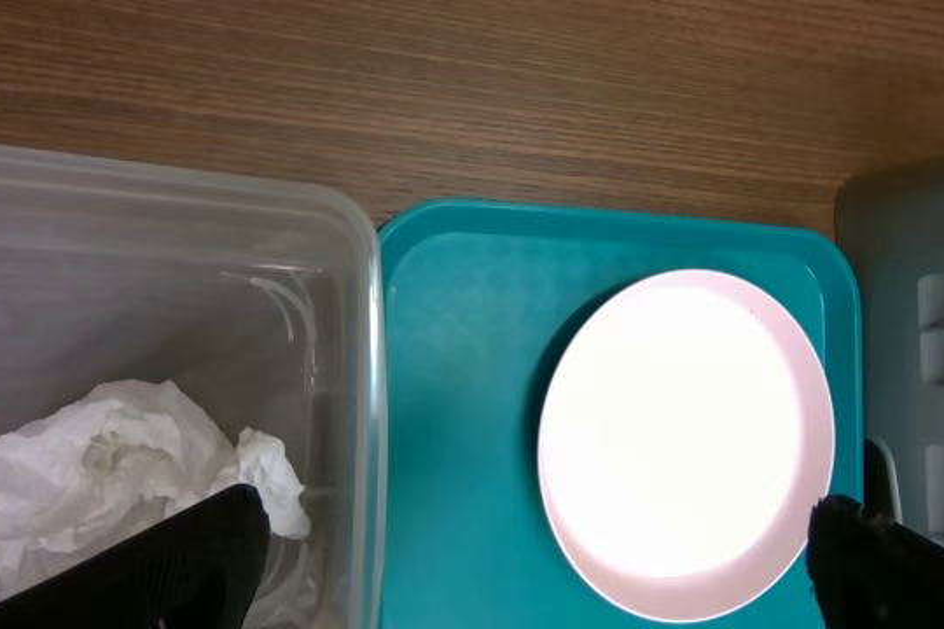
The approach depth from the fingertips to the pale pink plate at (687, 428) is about 19.3 cm.
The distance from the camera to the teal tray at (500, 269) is 29.6 cm.
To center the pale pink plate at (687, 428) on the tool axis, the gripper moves 8.5 cm right and 12.9 cm down.
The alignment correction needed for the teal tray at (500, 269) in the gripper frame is 2.0 cm left and 3.6 cm down.
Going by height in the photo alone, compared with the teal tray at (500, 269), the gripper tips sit lower.
